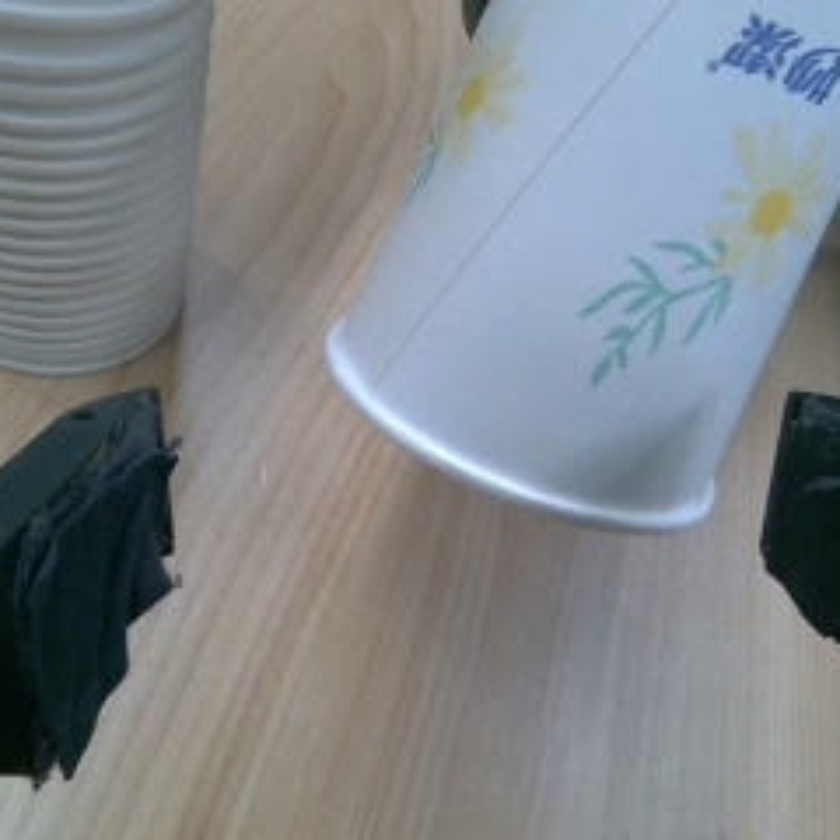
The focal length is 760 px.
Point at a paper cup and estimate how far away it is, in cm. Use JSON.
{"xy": [547, 344], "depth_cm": 10.0}
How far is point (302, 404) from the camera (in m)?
0.22
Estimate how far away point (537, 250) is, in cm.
9.8
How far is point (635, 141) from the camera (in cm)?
9.2
